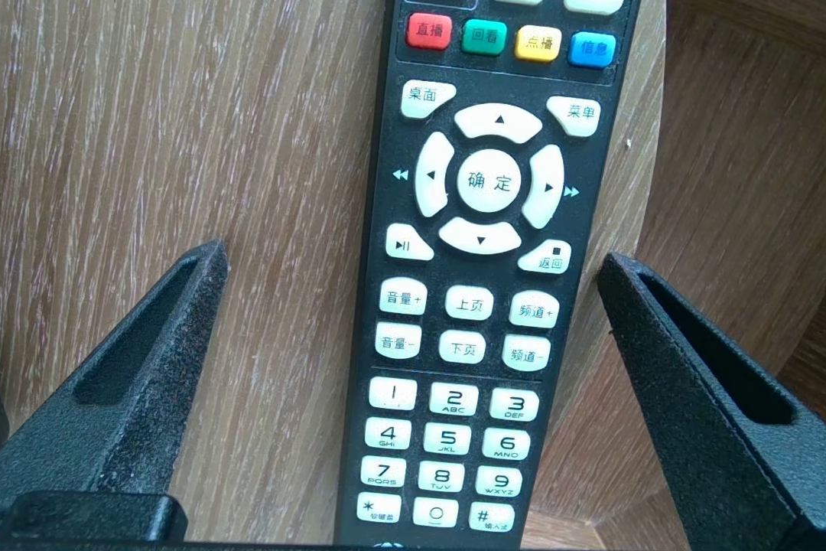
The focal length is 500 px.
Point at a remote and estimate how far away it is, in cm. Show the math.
Pixel: (477, 305)
Opposite edges: (361, 259), (578, 281)
Span in the image = √((578 − 361)² + (281 − 259)²) = 218 px
Physical span ≈ 4.9 cm
Distance from the camera = focal length × physical span ÷ span in the image = 500 × 4.9 ÷ 218 = 11.2 cm
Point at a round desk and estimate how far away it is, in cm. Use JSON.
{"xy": [153, 137], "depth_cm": 12.3}
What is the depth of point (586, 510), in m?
0.29
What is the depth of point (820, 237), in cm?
23.5
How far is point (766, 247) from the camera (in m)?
0.24
